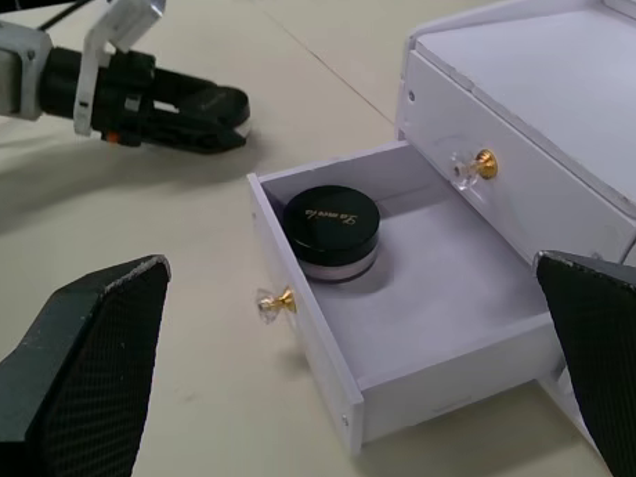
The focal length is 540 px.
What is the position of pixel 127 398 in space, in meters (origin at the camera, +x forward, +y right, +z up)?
(0.081, -0.028, -0.024)

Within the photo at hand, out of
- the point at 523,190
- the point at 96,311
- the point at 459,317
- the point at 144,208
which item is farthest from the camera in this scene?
the point at 144,208

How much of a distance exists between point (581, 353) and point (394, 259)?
23.2 cm

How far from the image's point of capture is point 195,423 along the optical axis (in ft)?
0.832

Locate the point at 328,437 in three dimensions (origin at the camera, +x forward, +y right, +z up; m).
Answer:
(0.250, 0.005, -0.090)

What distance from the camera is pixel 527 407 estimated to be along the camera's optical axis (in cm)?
26.4

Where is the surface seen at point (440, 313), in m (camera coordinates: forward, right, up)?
(0.297, 0.066, -0.040)

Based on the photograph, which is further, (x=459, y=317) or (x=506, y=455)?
(x=459, y=317)

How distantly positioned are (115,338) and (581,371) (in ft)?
0.238

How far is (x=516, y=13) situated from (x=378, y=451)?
0.242 m

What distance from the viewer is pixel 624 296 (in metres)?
0.077

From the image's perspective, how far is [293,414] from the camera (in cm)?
25.8

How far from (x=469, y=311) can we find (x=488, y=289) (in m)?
0.018

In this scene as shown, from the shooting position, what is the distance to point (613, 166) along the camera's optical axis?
200mm

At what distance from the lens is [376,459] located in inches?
9.57

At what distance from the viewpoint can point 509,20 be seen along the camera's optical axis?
30.1 cm

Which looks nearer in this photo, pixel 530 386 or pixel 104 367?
pixel 104 367

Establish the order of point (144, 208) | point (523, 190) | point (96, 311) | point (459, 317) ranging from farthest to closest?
point (144, 208)
point (459, 317)
point (523, 190)
point (96, 311)

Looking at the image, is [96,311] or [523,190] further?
[523,190]

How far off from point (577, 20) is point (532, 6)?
2.6cm

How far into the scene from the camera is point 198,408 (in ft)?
0.850

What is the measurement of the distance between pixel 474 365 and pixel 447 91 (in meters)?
0.128

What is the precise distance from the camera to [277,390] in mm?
267
